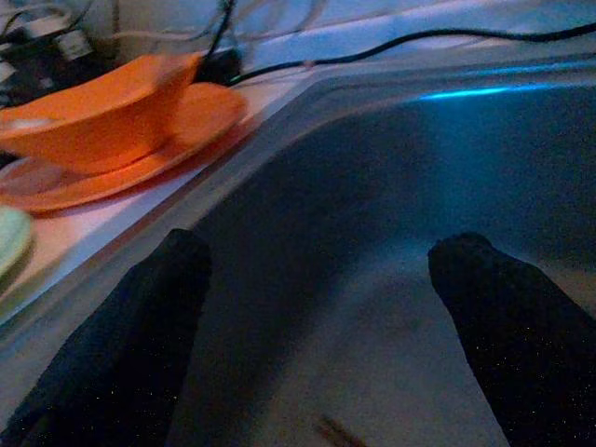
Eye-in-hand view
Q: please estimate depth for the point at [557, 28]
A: 0.292 metres.
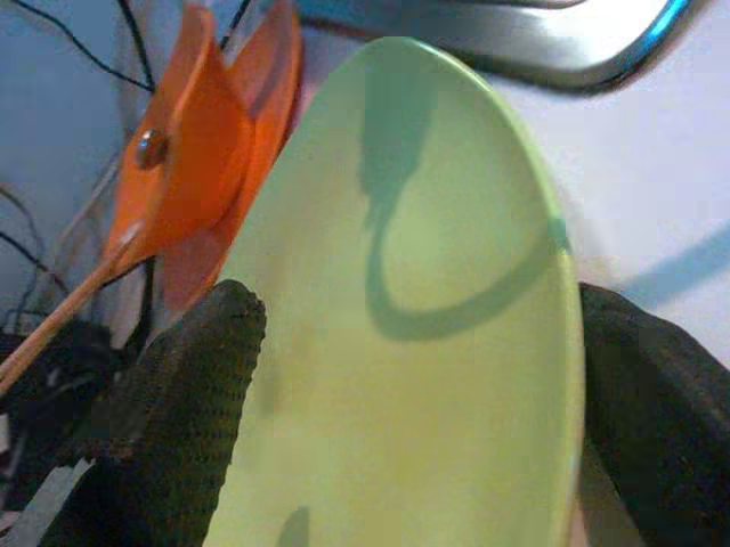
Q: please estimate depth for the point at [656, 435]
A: 0.068 metres.
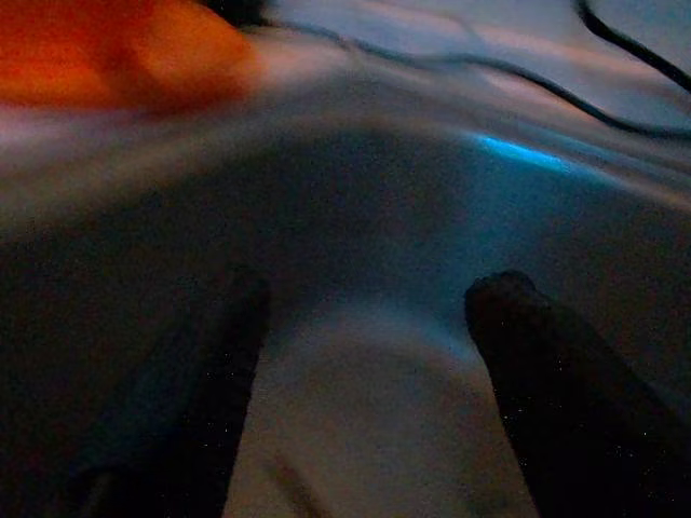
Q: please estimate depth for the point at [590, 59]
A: 0.287 metres.
